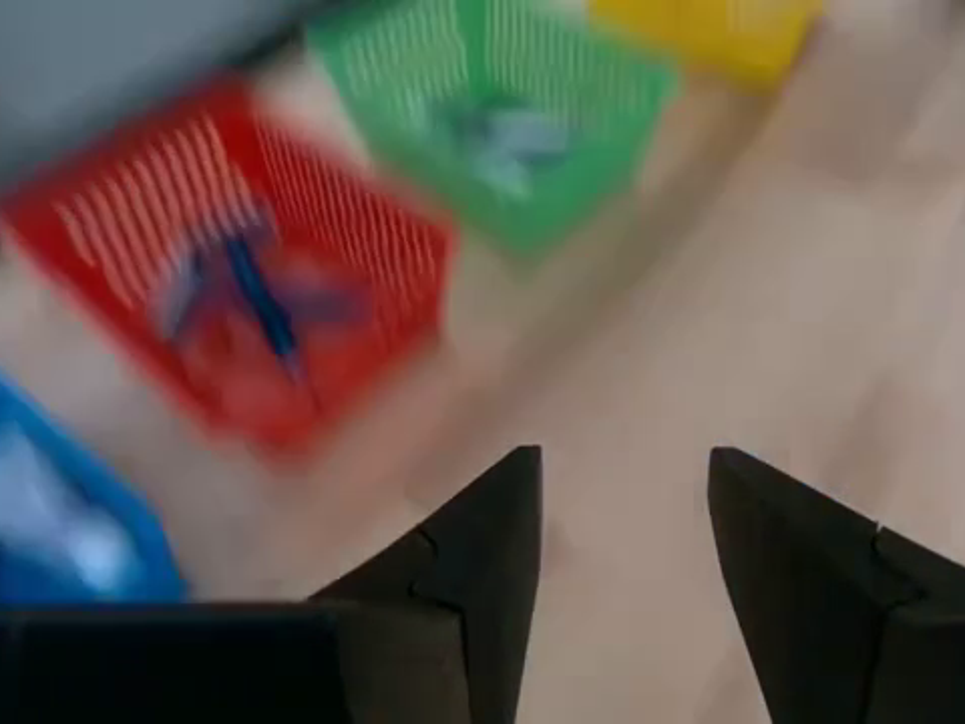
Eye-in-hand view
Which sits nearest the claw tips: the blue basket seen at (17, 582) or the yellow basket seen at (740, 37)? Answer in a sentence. The blue basket — that one's closer.
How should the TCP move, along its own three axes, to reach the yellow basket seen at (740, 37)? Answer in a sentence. In the end effector's own frame, reaching the yellow basket seen at (740, 37) takes a move of 8.6 cm to the right, 10.7 cm up and 31.7 cm forward.
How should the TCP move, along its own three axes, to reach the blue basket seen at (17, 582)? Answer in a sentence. Using the gripper's own axes, the move from the fingertips to the blue basket seen at (17, 582) is 20.5 cm to the left, 9.3 cm down and 9.0 cm forward.
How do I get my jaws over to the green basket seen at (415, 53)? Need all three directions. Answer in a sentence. Travel 9.7 cm to the left, 9.7 cm up and 29.9 cm forward.
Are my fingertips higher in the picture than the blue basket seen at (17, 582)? Yes.
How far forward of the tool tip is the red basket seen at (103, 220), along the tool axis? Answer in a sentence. I'd say 18.7 cm.
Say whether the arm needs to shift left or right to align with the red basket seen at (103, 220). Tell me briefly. Going by the photo, left.
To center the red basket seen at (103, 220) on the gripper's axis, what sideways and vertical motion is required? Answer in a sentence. The in-plane displacement from the gripper axis to the red basket seen at (103, 220) amounts to 21.3 cm to the left and 2.0 cm up.
